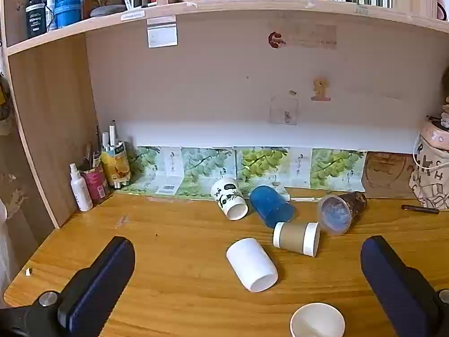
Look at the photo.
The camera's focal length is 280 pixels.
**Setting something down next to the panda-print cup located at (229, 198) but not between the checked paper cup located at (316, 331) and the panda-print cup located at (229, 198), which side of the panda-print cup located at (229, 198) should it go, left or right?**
left

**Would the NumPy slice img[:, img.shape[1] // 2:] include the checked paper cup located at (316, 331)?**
yes

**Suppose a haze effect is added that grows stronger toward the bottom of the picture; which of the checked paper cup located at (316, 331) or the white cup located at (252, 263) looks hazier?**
the checked paper cup

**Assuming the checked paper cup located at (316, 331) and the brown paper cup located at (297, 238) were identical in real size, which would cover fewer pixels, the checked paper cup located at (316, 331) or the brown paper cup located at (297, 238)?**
the brown paper cup

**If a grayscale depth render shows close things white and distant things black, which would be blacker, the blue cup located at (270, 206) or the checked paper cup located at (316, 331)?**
the blue cup

